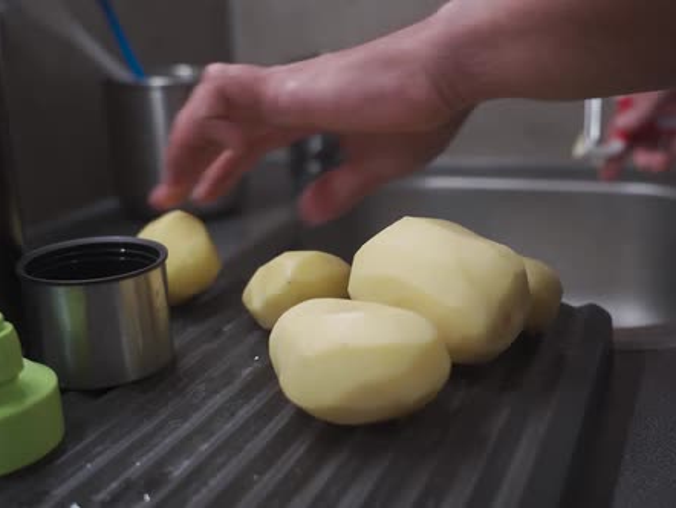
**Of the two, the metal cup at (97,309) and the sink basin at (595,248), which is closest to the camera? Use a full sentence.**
The nearer to the camera, of the metal cup at (97,309) and the sink basin at (595,248), is the metal cup.

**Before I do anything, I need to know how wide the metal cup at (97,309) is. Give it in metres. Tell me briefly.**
Measured across, the metal cup at (97,309) comes to 0.079 m.

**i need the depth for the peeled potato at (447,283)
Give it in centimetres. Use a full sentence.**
The z-distance from the camera to the peeled potato at (447,283) is 61.0 cm.

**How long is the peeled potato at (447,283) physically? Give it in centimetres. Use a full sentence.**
The longest measurement of the peeled potato at (447,283) is around 8.5 cm.

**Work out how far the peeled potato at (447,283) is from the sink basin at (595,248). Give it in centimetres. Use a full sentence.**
The sink basin at (595,248) lies at a distance from the peeled potato at (447,283) of about 44.0 cm.

